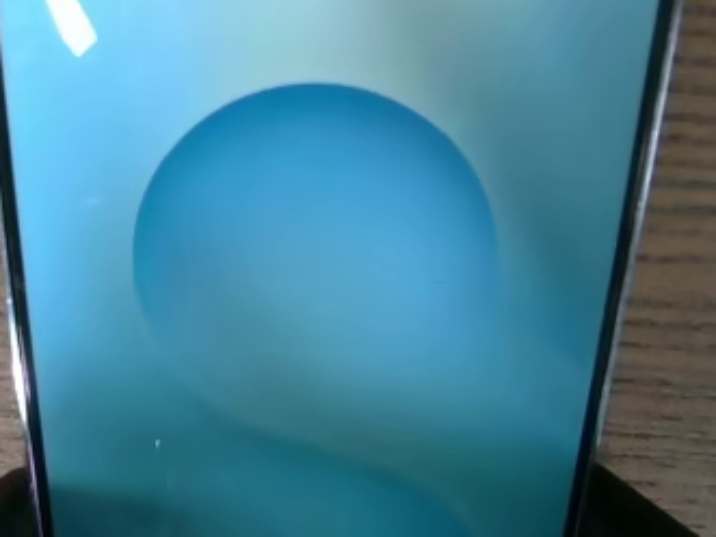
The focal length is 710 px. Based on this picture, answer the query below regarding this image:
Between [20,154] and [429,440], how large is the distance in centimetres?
5.4

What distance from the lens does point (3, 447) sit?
0.09 metres

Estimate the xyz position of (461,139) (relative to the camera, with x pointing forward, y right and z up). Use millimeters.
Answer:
(72, 10, 13)

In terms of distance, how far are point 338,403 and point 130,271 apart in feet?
0.09

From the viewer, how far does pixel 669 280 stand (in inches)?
3.63

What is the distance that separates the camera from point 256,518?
0.08m

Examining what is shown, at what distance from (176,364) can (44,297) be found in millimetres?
16

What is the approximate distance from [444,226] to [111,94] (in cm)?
3.6

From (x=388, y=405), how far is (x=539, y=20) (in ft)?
0.14

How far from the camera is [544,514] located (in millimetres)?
88

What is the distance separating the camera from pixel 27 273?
0.233 feet

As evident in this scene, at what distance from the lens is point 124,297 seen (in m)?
0.07

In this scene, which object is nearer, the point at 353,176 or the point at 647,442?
the point at 353,176

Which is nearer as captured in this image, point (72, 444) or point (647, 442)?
point (72, 444)

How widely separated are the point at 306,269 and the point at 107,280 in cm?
2.1

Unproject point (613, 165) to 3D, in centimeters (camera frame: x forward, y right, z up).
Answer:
(7.5, 2.7, 1.1)

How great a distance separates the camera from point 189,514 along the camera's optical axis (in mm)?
82

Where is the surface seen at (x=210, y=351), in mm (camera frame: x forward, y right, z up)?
(76, -16, -9)

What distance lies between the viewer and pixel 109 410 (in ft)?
0.25

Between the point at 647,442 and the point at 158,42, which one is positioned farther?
the point at 647,442

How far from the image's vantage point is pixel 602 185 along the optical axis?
0.08 meters
